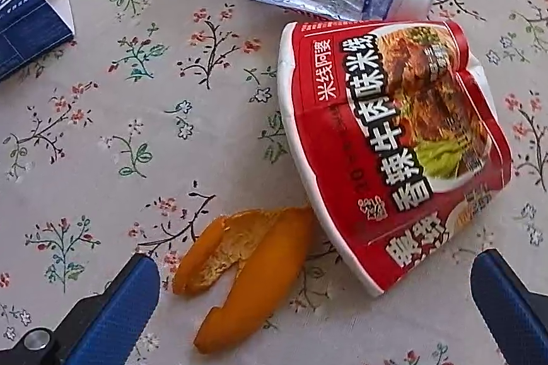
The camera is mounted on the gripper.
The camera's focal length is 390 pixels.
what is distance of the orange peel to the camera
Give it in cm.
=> 16.6 centimeters
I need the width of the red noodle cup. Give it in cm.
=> 8.3 centimeters
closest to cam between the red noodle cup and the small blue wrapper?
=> The red noodle cup
